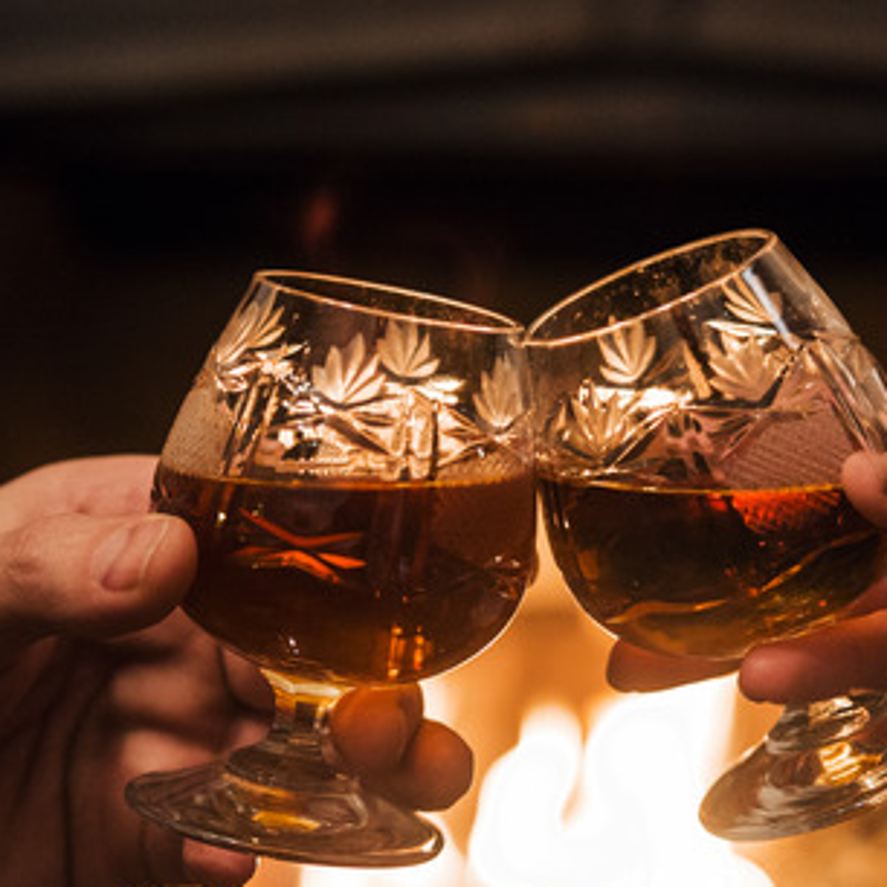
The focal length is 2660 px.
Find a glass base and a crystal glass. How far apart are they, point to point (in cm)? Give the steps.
Glass base: at (285, 813), depth ≈ 52.8 cm
Crystal glass: at (734, 505), depth ≈ 51.1 cm
Offset in the image plane ≈ 10.7 cm
Depth offset = 52.8 − 51.1 = 1.7 cm
Distance = √(offset in the image plane² + depth offset²) = √(10.7² + 1.7²) = 10.8 cm
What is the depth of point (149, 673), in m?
0.613
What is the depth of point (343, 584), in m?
0.499
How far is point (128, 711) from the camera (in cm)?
61.6
